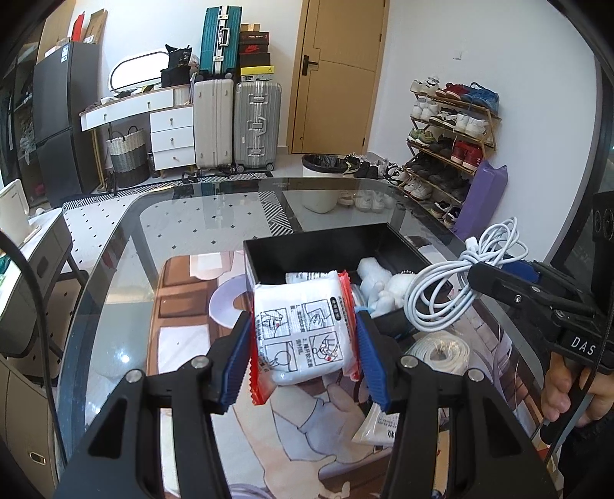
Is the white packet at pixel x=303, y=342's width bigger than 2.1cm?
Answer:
yes
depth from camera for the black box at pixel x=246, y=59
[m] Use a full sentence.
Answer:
Looking through the camera, the black box at pixel x=246, y=59 is about 1.270m away.
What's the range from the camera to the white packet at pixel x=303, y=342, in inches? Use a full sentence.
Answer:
The distance from the camera to the white packet at pixel x=303, y=342 is 3.9in.
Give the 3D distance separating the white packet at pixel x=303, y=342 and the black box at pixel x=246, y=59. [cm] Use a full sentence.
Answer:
Measured in 3D, the distance from the white packet at pixel x=303, y=342 to the black box at pixel x=246, y=59 is 195.4cm.
